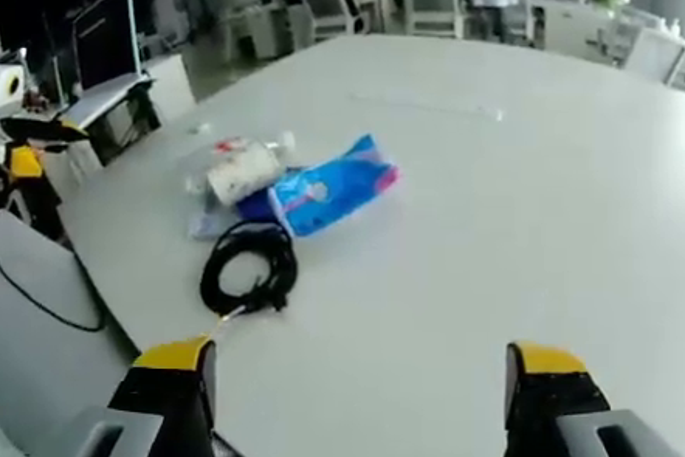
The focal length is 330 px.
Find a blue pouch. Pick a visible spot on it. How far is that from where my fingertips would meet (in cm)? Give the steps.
Where the fingertips would meet: pixel (382, 335), depth ≈ 12.8 cm
Blue pouch: pixel (315, 195), depth ≈ 34.6 cm
Forward = object depth − fingertip depth = 34.6 − 12.8 = 21.8 cm
Right of the fingertips ≈ -5.4 cm
Down from the fingertips ≈ -6.1 cm
Distance = √(forward² + right² + down²) = √(21.8² + (-5.4)² + (-6.1)²) = 23.3 cm
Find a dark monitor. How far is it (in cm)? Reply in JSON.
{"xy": [106, 44], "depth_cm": 56.3}
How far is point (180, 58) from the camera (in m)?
1.88
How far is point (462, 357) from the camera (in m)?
0.23
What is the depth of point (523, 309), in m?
0.25
